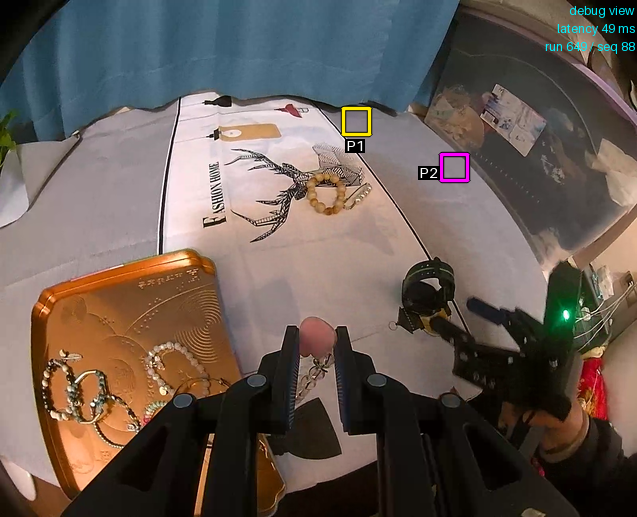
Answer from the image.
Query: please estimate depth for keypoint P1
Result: Somewhere near 48 cm.
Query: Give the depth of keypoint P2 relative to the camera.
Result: Keypoint P2 sits about 47 cm away.
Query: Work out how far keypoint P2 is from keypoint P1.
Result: It's about 25 cm.
